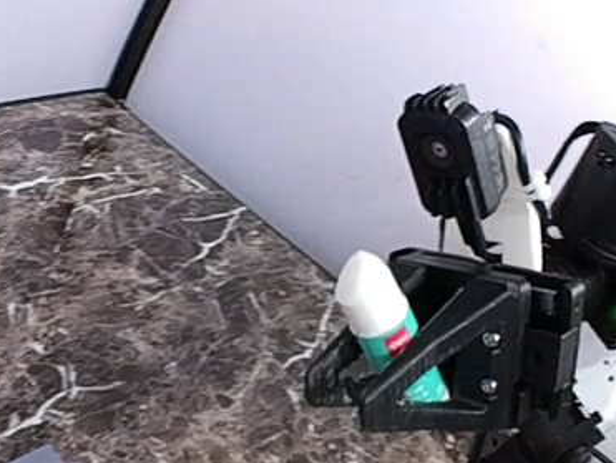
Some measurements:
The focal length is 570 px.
(1) Could you estimate how far the spot at pixel [136, 213] is from the camera?
Solution: 63.2 centimeters.
(2) Estimate the distance between the camera and the spot at pixel [273, 22].
Solution: 76.3 centimeters.
(3) Nearer to camera: the spot at pixel [105, 412], or the spot at pixel [457, 435]?
Solution: The spot at pixel [105, 412].
(4) Looking at this photo, what's the depth of the spot at pixel [195, 414]?
Solution: 45.9 centimeters.
(5) How far is the spot at pixel [311, 430] from me, looking through this camera?
Solution: 51.0 centimeters.
